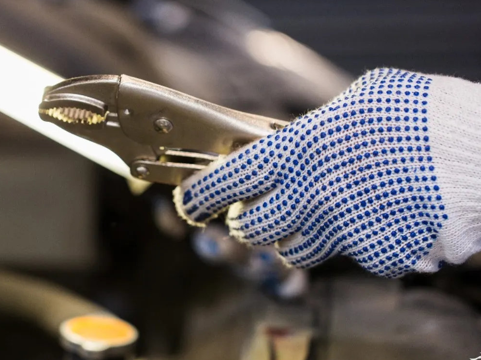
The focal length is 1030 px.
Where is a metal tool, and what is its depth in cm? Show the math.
Location: (150, 124)
Edge pixels: (41, 103), (282, 126)
Apparent size = √((282 - 41)² + (126 - 103)²) = 242 px
Real size ≈ 12.6 cm
Depth = focal length × real size / apparent size = 1030 × 12.6 / 242 = 53.6 cm
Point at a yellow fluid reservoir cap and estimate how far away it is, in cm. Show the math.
Location: (97, 336)
Edge pixels: (59, 333), (137, 338)
Apparent size = √((137 - 59)² + (338 - 333)²) = 78 px
Real size ≈ 4.7 cm
Depth = focal length × real size / apparent size = 1030 × 4.7 / 78 = 62.1 cm
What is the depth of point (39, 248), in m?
0.927
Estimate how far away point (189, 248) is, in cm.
90.1
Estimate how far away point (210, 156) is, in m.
0.542
